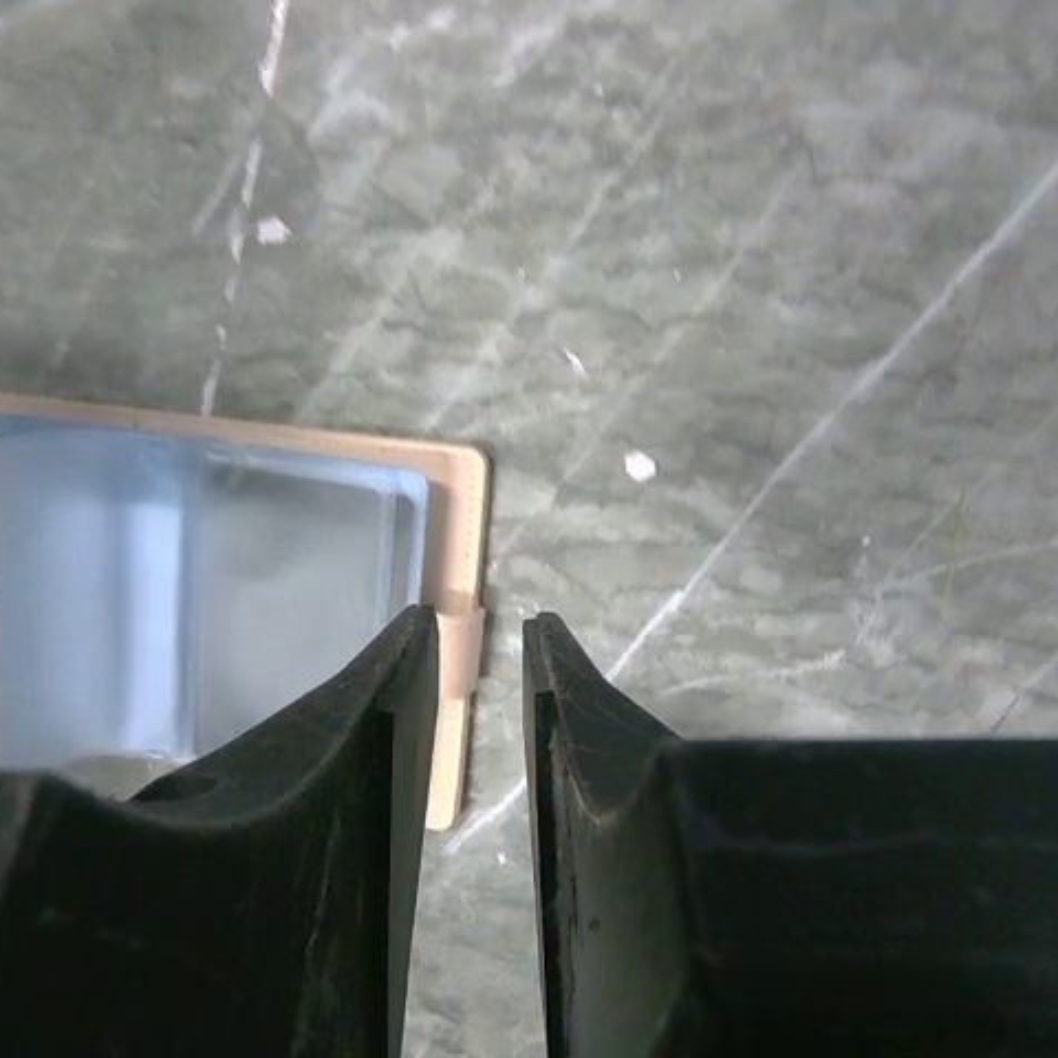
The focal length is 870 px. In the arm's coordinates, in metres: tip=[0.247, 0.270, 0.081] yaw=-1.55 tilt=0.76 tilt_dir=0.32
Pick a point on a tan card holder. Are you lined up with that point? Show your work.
Tan card holder: pixel (455, 468)
Where the gripper would land if lowered vertically: (577, 544)
Error right in the picture ≈ -0.031 m
Error up in the picture ≈ 0.019 m
Picture right, in the arm's axes = (cos(yaw), sin(yaw)) = (cos(-1.55), sin(-1.55)) = (0.021, -1.000)
Picture up, in the arm's axes = (-sin(yaw), cos(yaw)) = (1.000, 0.021)
Move = error right × picture right + error up × picture up = -0.031 × (0.021, -1.000) + 0.019 × (1.000, 0.021) = (0.018, 0.031) m
Target = tip + move = (0.247, 0.270) + (0.018, 0.031) = (0.265, 0.301) m
Length of the move = √(0.018² + 0.031²) = 0.036 m
Lined up (within 0.02 m)? 0.036 ≥ 0.02, so no
